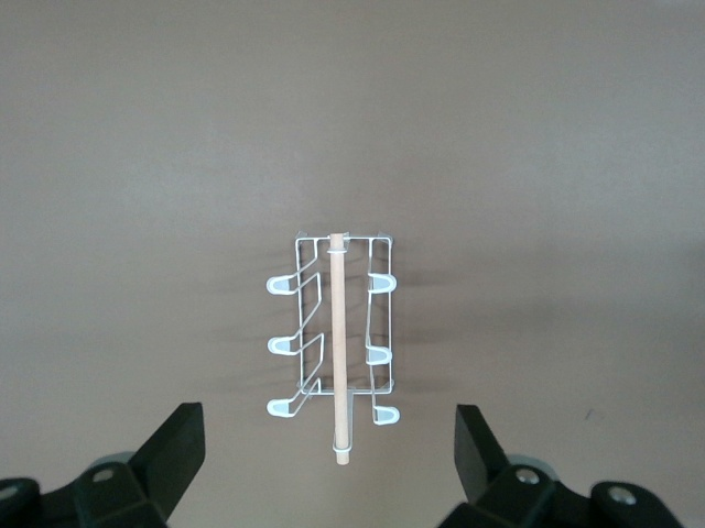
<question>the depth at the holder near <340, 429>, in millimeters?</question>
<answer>455 millimeters</answer>
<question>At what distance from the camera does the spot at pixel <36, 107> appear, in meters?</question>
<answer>0.590 meters</answer>
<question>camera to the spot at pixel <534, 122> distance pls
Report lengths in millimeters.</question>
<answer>582 millimeters</answer>
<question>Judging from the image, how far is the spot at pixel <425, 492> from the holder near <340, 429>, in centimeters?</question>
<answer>29.2 centimeters</answer>
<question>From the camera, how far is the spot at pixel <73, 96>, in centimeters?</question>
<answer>58.8 centimeters</answer>
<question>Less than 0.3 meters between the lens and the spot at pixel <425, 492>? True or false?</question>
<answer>False</answer>
